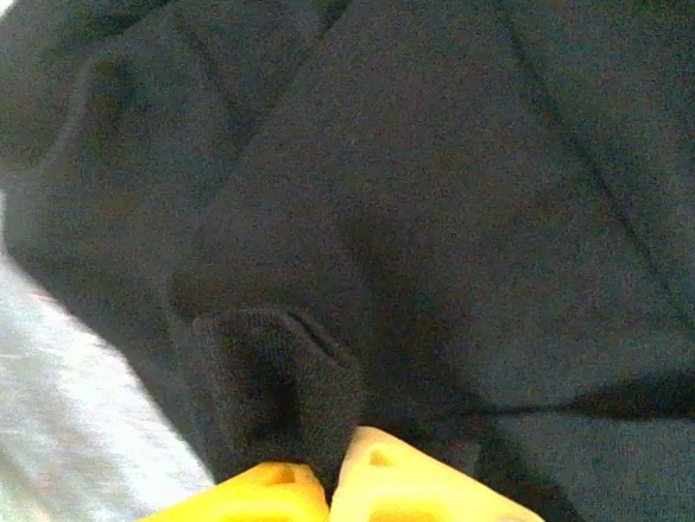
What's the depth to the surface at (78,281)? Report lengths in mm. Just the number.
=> 137
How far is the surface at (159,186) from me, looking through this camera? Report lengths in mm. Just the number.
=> 133
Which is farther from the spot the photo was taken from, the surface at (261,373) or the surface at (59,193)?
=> surface at (59,193)
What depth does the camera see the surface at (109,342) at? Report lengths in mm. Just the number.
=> 146
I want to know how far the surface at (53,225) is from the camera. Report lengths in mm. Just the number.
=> 132
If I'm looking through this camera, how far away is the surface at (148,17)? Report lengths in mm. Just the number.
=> 129
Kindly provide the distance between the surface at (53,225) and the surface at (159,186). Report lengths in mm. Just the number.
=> 28
